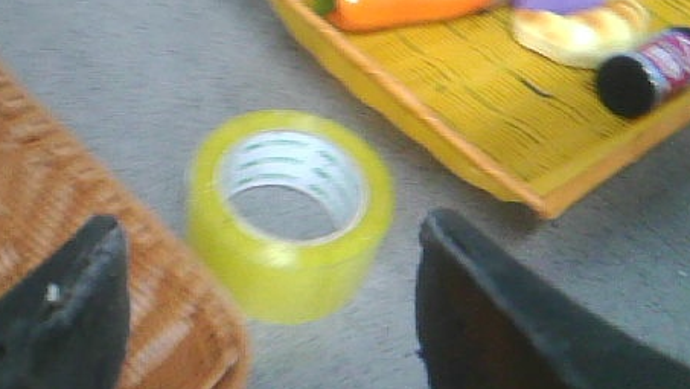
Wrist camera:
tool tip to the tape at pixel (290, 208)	13 in.
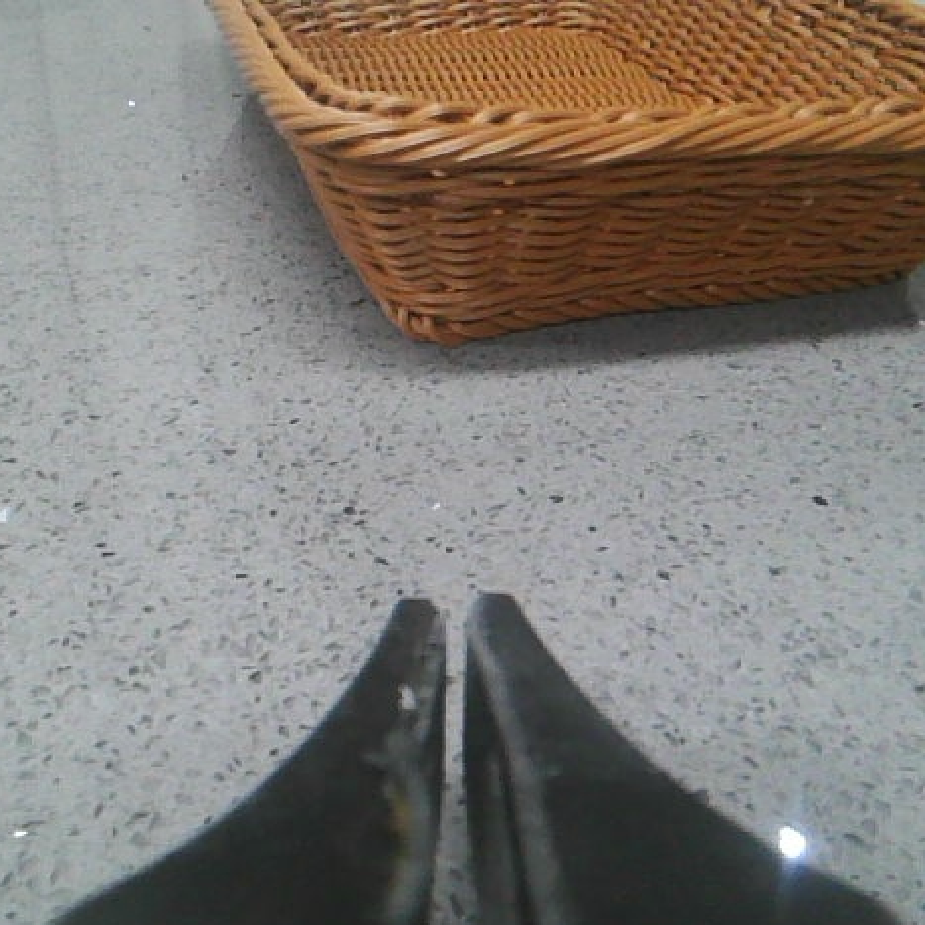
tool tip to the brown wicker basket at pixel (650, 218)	6 in.
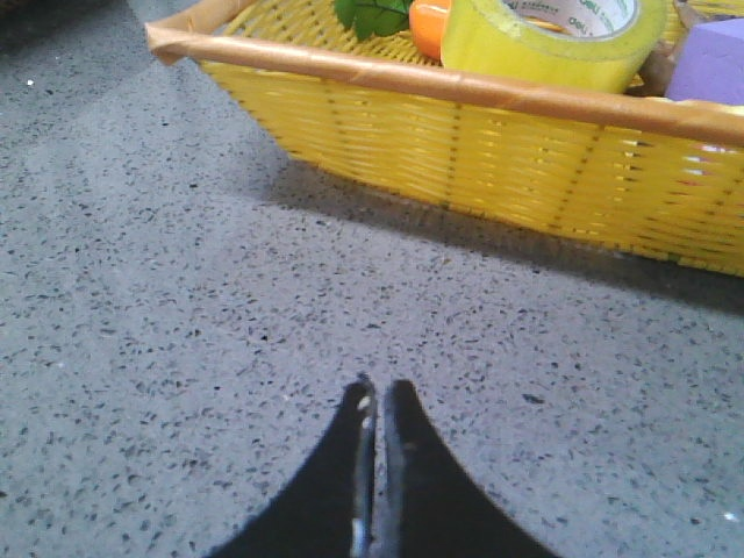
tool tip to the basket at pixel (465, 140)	4 in.
